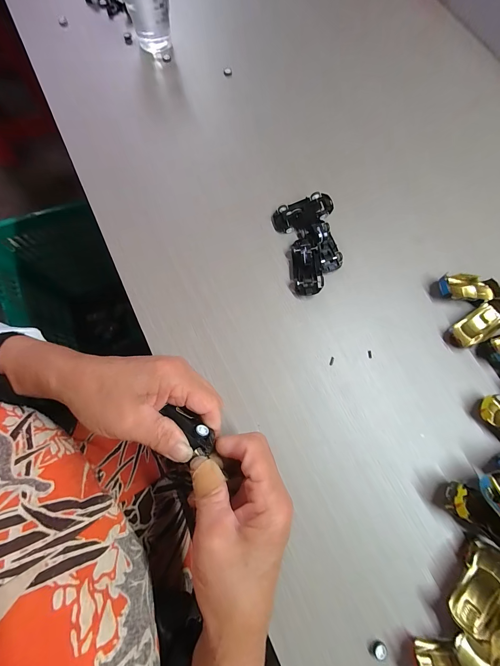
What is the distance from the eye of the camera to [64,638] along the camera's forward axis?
0.139 m

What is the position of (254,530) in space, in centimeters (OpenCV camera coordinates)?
(0.3, 11.9, 16.6)

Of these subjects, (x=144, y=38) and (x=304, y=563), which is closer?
(x=304, y=563)

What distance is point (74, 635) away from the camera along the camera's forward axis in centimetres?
14.2

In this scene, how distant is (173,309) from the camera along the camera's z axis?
282 mm

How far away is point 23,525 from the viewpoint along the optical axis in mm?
161

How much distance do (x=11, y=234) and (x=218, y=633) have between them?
881 millimetres

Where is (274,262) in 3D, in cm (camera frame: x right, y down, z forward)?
(2.7, -7.7, 30.1)

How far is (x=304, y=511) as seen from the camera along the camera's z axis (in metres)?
0.239

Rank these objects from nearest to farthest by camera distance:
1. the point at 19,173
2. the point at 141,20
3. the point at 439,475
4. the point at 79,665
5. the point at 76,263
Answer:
the point at 79,665 < the point at 439,475 < the point at 141,20 < the point at 76,263 < the point at 19,173

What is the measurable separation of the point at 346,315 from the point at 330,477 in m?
0.157

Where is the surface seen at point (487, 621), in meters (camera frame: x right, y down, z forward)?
(0.182, 0.221, 0.211)

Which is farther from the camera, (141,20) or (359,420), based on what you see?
(141,20)

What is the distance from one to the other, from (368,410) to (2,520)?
0.279 m

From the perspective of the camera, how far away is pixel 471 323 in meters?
0.293

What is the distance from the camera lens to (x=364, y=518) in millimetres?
241

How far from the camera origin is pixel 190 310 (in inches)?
11.20

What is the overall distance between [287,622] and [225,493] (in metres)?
0.133

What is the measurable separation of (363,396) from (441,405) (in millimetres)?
78

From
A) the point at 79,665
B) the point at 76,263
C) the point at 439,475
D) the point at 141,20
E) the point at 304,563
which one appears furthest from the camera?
the point at 76,263

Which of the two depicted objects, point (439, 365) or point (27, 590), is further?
point (439, 365)

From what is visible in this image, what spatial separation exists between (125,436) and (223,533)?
8.5cm

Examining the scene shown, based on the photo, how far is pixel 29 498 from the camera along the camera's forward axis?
17.1cm
